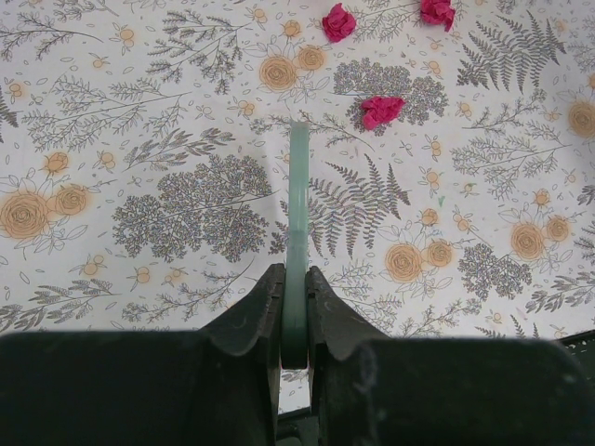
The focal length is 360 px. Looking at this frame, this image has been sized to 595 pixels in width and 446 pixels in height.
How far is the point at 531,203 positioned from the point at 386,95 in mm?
203

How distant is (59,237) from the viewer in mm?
330

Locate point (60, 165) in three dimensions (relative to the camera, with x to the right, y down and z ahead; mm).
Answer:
(-224, -57, 338)

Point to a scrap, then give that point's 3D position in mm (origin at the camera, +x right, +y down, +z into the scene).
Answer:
(382, 110), at (87, -121, 374)

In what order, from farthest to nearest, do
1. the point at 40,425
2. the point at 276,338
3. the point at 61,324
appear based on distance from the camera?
the point at 61,324 > the point at 276,338 > the point at 40,425

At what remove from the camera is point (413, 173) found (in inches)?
15.23

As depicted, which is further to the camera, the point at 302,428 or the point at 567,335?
the point at 567,335

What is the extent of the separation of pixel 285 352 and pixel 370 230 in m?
0.270

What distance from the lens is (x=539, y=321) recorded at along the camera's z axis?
383mm

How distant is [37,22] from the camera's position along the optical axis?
0.354 meters

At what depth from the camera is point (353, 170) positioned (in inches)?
14.86

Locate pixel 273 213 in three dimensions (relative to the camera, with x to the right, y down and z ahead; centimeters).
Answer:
(-2.5, -1.3, 36.0)

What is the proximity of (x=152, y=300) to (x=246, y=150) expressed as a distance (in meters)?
0.170

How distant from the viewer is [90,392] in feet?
0.102

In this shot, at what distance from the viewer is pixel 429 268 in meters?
0.374

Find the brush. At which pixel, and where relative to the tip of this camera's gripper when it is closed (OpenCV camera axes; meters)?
[298, 195], offset (0.002, -0.034, 0.022)

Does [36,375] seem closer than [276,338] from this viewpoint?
Yes

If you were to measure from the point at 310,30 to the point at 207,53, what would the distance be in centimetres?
11.4

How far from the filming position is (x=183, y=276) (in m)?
0.340
